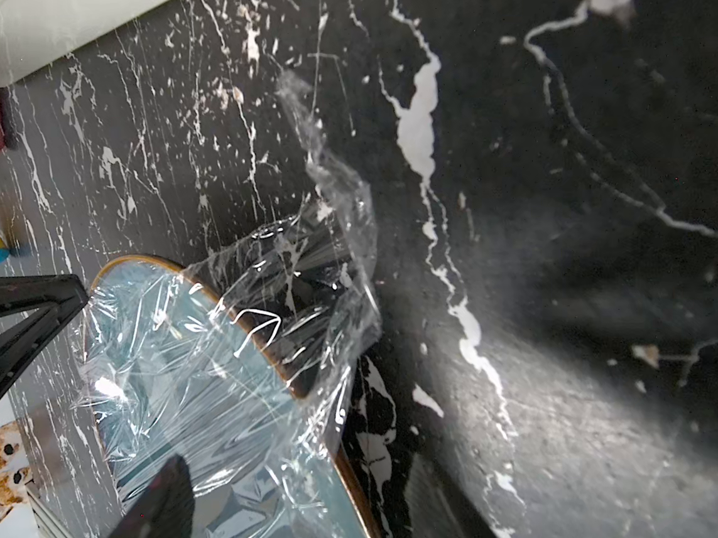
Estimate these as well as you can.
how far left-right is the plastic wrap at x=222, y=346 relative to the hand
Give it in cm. 3.5 cm to the left, more or less.
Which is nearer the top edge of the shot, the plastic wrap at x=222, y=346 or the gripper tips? The plastic wrap at x=222, y=346 is nearer the top of the shot than the gripper tips.
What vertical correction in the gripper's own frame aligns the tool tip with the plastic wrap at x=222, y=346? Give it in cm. You'd move 3.2 cm down.
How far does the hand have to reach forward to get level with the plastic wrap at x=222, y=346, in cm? About 8.0 cm along the axis.
